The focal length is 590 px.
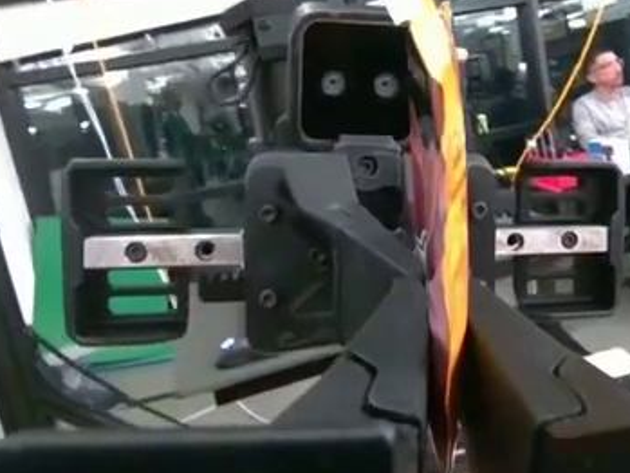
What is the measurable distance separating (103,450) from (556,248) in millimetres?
192

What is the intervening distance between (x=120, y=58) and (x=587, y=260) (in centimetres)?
381.8

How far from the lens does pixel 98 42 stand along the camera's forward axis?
3.606m

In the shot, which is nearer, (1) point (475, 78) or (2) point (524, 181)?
(2) point (524, 181)

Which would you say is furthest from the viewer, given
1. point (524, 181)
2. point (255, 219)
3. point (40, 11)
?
point (40, 11)

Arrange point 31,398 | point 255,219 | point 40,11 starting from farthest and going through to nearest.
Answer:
point 40,11
point 31,398
point 255,219

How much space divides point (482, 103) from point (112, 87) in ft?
7.765

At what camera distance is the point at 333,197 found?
6.79 inches

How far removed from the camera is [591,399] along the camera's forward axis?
2.35 inches

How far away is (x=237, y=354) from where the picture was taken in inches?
40.03

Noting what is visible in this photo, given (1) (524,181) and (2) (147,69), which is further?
(2) (147,69)

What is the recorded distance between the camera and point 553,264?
21.4 cm

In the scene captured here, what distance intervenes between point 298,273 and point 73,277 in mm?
69

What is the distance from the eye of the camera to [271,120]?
0.877 ft

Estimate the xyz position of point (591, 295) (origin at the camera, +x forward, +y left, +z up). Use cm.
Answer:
(20.9, -10.4, -2.2)

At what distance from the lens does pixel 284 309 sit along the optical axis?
181 millimetres

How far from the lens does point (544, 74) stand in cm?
370.6

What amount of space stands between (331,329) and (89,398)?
565mm

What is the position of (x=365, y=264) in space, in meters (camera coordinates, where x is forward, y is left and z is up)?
(0.141, -0.013, -0.007)

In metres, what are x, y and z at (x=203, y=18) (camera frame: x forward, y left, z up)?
(3.607, 0.676, 1.336)

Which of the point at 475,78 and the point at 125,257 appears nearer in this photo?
the point at 125,257

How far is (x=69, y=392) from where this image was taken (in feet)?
2.131

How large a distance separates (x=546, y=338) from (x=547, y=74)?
4116 millimetres
